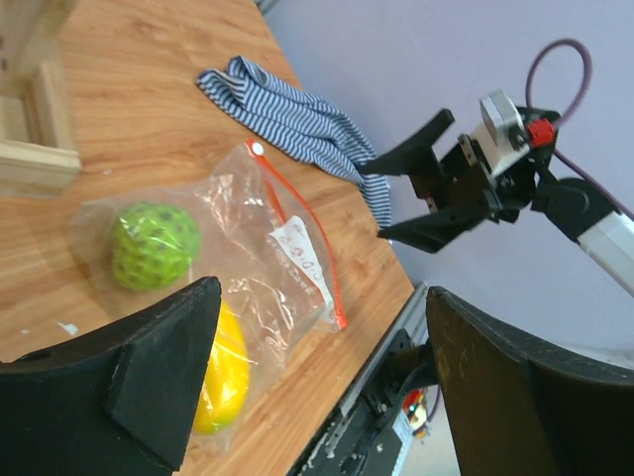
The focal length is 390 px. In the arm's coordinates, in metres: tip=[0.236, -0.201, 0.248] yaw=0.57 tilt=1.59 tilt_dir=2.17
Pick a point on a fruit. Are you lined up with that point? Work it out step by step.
Fruit: pixel (155, 235)
Going straight down, the gripper lands at: (76, 416)
Offset right in the picture ≈ -0.019 m (measured parallel to the ground, though from here the point appears right of the landing spot)
Offset up in the picture ≈ 0.118 m
Picture right, in the arm's axes = (cos(yaw), sin(yaw)) = (cos(0.57), sin(0.57)) = (0.842, 0.540)
Picture up, in the arm's axes = (-sin(yaw), cos(yaw)) = (-0.540, 0.842)
Move = offset right * picture right + offset up * picture up = -0.019 * (0.842, 0.540) + 0.118 * (-0.540, 0.842) = (-0.080, 0.089) m
Target = tip + move = (0.236, -0.201) + (-0.080, 0.089) = (0.156, -0.112) m
Distance to move = sqrt((-0.080)^2 + 0.089^2) = 0.120 m
Lined up (within 0.02 m)? 0.120 >= 0.02, so no
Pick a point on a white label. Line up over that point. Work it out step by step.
White label: pixel (291, 235)
Going straight down, the gripper lands at: (76, 416)
Offset right in the picture ≈ 0.106 m
Offset up in the picture ≈ 0.196 m
Picture right, in the arm's axes = (cos(yaw), sin(yaw)) = (cos(0.57), sin(0.57)) = (0.842, 0.540)
Picture up, in the arm's axes = (-sin(yaw), cos(yaw)) = (-0.540, 0.842)
Move = offset right * picture right + offset up * picture up = 0.106 * (0.842, 0.540) + 0.196 * (-0.540, 0.842) = (-0.017, 0.222) m
Target = tip + move = (0.236, -0.201) + (-0.017, 0.222) = (0.219, 0.021) m
Distance to move = sqrt((-0.017)^2 + 0.222^2) = 0.223 m
Lined up to begin with (within 0.02 m)? 0.223 >= 0.02, so no
